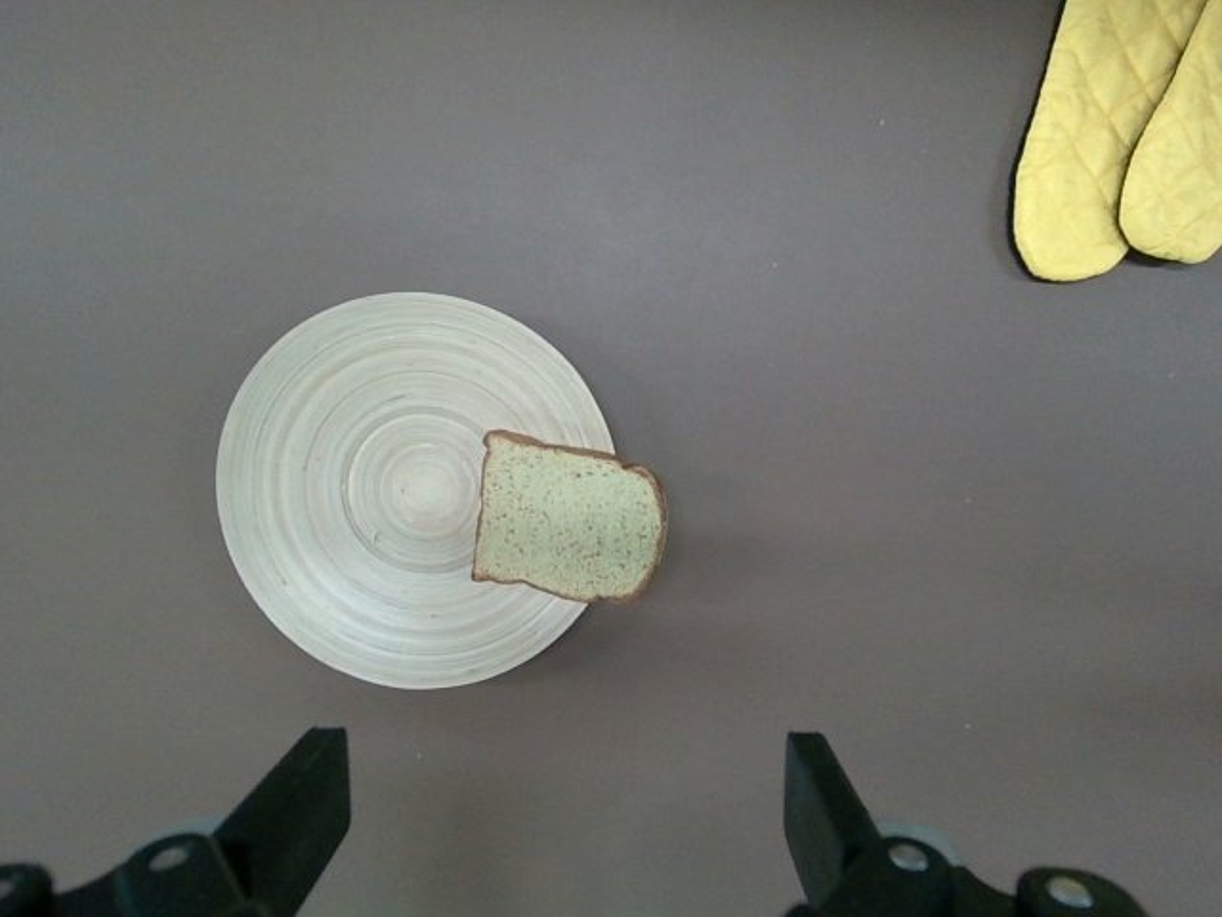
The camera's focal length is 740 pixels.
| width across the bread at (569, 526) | 14.1 cm |
